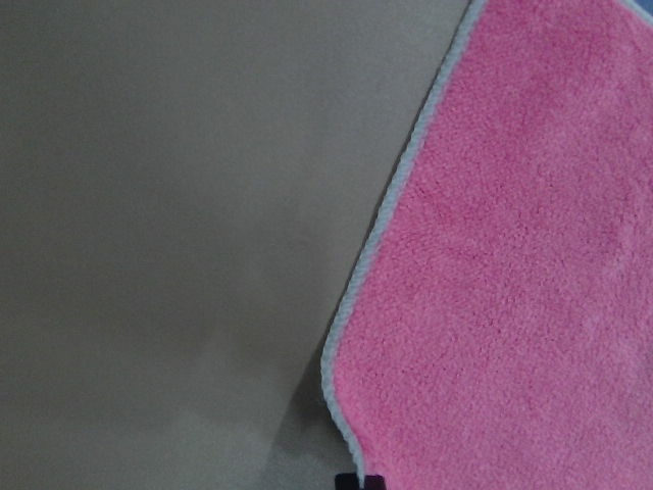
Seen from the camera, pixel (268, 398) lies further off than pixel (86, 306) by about 2.3 cm.
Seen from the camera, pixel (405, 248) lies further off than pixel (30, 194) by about 4.1 cm.
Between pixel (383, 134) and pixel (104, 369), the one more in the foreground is pixel (104, 369).
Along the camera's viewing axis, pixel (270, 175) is 16.5 cm out.
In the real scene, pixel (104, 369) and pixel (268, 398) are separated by 5.7 cm, point to point.
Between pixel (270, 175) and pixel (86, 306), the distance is 7.3 cm.
